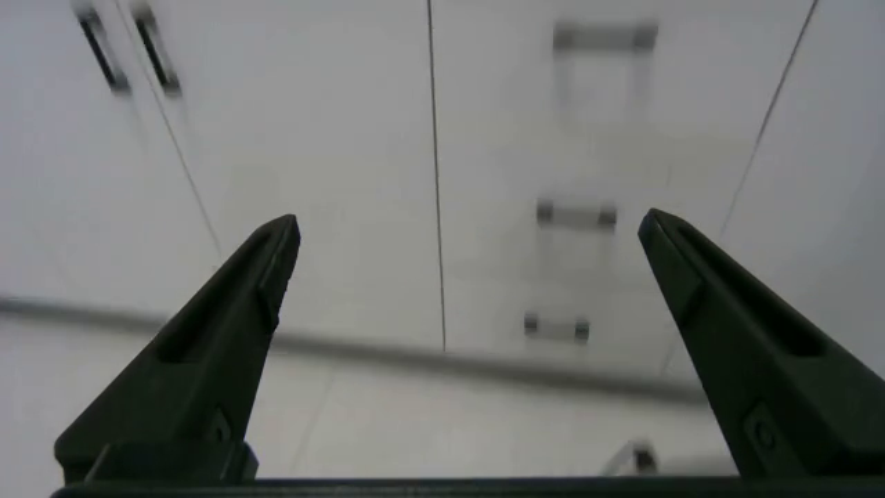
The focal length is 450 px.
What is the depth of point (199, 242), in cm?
77.0
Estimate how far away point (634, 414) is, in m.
0.809
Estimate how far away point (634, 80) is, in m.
0.488
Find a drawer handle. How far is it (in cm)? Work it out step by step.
Position in the image: (578, 219)
Edges: (535, 213), (615, 218)
Size in pixels = √((615 - 535)² + (218 - 213)²) = 80 px
Real size ≈ 10.4 cm
Depth = focal length × real size / size in pixels = 450 × 10.4 / 80 = 58.5 cm
